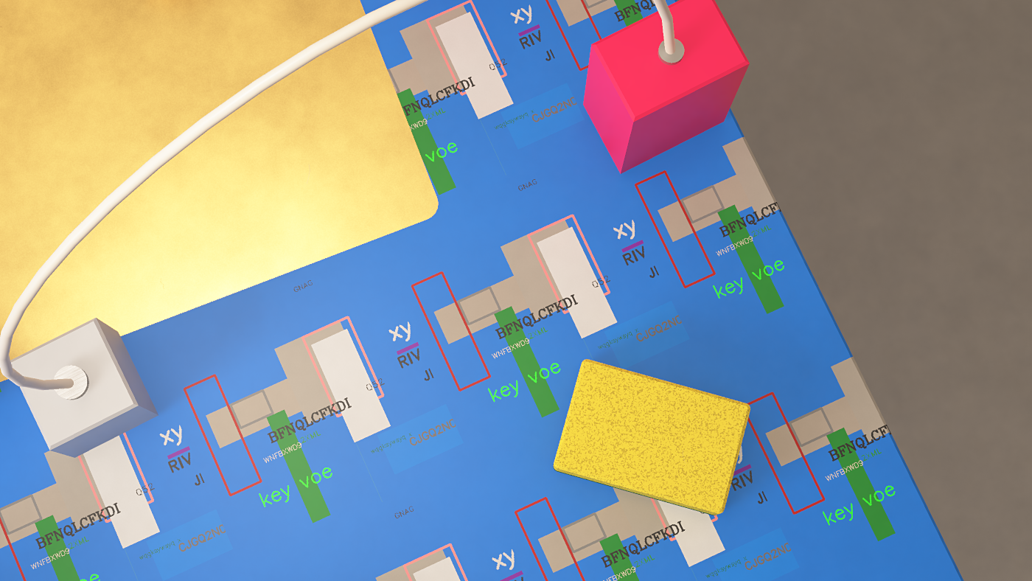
(1) Pixel (1010,216) is it farther from camera than pixel (23,356)?
Solution: Yes.
(2) I'm trying to tell which is farther from the camera, pixel (748,54) or pixel (703,141). Answer in a sentence.
Solution: Pixel (748,54) lies farther out.
(3) camera to the sponge at (652,437) distance pls
Tell me briefly.
Solution: Roughly 1.150 meters.
(4) depth of pixel (113,428)
Tell me briefly.
Solution: 1.151 meters from the camera.
(5) Quick check: how far is pixel (23,356) from the sponge at (652,437)? Tell me briefly.
Solution: roughly 0.395 meters
